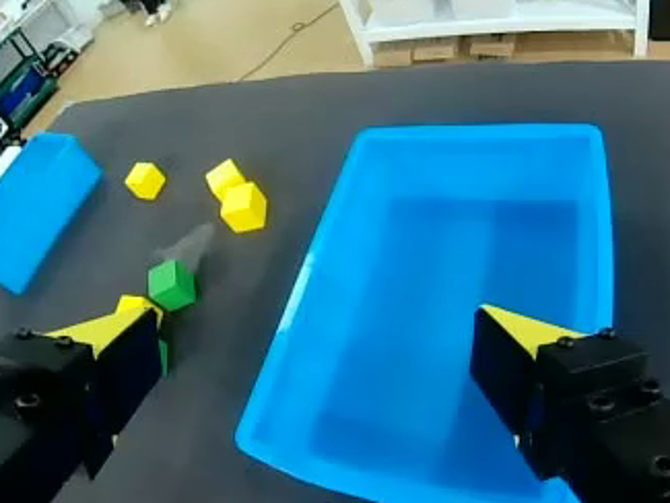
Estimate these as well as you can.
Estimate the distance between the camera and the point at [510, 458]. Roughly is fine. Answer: around 22 centimeters
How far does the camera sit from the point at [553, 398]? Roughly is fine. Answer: around 7 centimeters
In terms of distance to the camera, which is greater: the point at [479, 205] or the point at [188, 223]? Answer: the point at [188, 223]
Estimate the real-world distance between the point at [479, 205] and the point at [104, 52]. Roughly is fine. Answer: around 382 centimeters
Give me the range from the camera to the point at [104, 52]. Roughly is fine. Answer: around 307 centimeters
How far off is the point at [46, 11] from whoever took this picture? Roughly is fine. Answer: around 326 centimeters
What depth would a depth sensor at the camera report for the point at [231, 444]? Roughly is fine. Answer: around 29 centimeters
